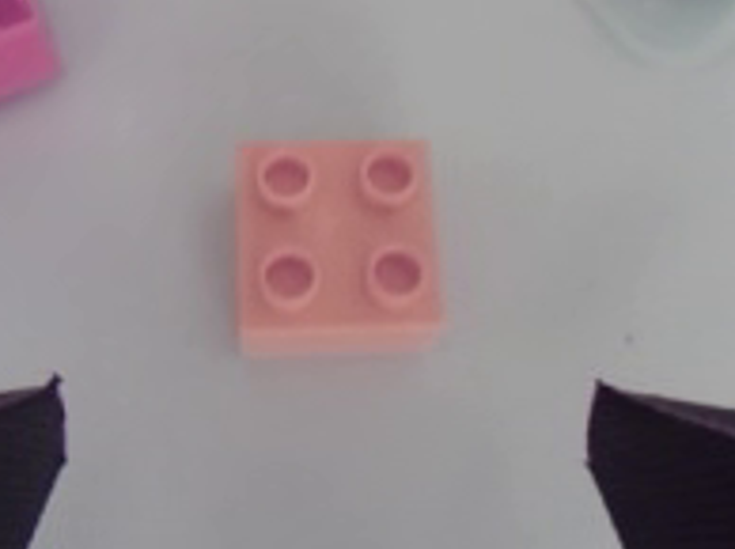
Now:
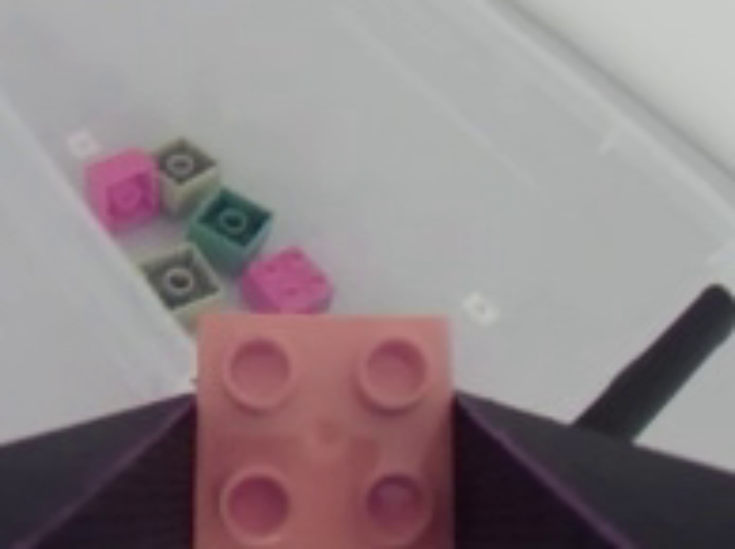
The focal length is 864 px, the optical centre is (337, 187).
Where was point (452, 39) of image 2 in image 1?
out of view
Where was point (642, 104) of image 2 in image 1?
out of view
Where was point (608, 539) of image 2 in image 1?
on the gripper
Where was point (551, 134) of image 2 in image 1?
out of view
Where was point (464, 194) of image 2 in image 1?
out of view
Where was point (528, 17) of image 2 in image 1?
out of view
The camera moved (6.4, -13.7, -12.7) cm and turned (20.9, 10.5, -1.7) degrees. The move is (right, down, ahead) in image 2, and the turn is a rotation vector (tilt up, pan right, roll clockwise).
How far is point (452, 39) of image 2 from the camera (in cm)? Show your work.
In image 1: out of view, so can't triangulate
Depth by eye: about 32.9 cm
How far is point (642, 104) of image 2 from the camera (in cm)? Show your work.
In image 1: out of view, so can't triangulate
Depth by eye: about 63.0 cm
